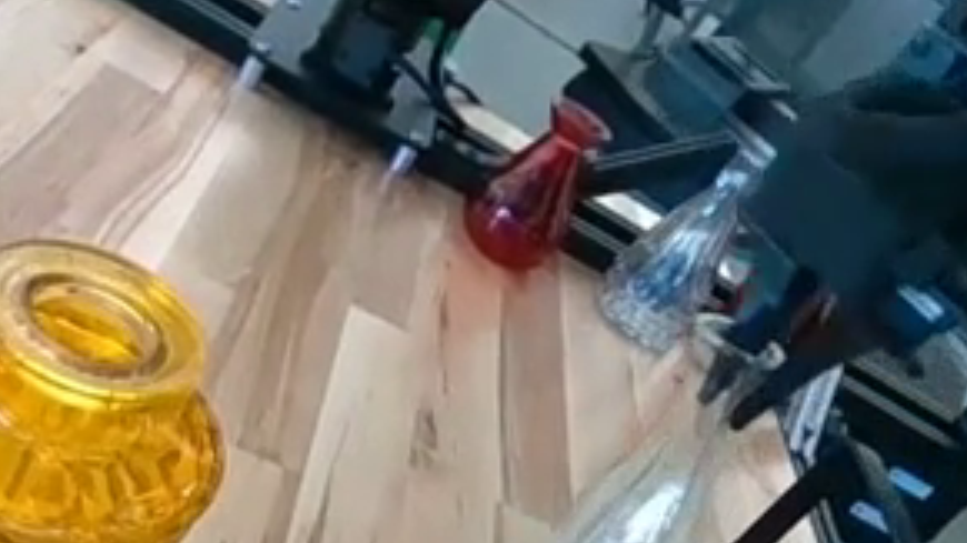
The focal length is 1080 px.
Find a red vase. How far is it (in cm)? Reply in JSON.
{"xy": [521, 208], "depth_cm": 67.2}
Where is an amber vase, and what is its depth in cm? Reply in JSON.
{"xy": [25, 451], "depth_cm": 19.9}
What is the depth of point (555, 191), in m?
0.668
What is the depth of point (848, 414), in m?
0.851
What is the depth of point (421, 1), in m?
0.669
